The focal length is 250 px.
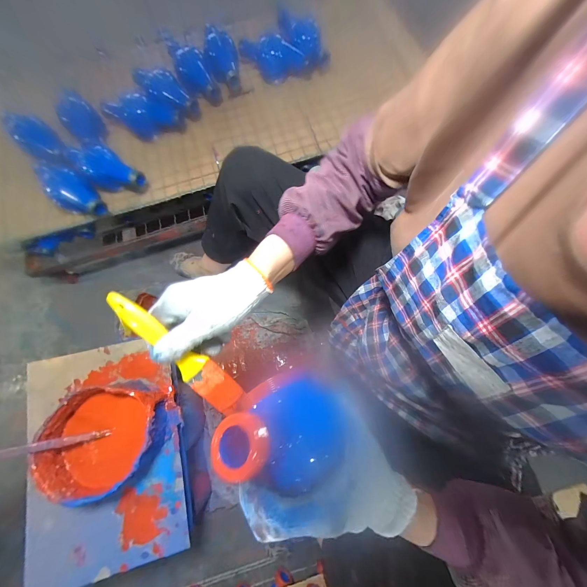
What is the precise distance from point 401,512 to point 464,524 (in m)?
0.069

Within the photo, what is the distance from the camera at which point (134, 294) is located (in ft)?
2.580

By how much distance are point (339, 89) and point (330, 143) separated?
0.169 m

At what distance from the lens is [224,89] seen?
749 mm

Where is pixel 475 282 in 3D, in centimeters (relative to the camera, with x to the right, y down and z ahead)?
(13.0, -0.8, 17.7)

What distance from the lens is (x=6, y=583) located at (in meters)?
0.599

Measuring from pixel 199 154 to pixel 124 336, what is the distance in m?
0.566

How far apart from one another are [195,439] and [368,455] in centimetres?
58.4

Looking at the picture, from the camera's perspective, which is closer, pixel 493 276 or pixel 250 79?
pixel 493 276

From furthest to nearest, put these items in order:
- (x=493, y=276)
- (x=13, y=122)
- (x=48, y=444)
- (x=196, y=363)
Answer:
(x=13, y=122)
(x=48, y=444)
(x=196, y=363)
(x=493, y=276)

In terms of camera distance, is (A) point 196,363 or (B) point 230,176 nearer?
(A) point 196,363

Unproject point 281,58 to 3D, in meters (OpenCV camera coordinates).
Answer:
(-0.031, -0.630, 0.667)

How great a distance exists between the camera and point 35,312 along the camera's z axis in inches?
30.31

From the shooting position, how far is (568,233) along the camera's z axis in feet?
0.473

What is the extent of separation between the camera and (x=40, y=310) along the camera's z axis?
2.536 ft

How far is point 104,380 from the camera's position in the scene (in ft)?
1.604

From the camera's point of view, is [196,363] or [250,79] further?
[250,79]

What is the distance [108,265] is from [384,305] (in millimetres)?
885

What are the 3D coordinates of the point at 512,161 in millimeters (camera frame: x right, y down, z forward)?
(143, -86, 162)

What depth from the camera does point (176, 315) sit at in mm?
249

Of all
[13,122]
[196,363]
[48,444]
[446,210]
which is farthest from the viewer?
[13,122]

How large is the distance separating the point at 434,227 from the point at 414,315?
0.090 m

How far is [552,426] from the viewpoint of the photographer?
0.167 metres
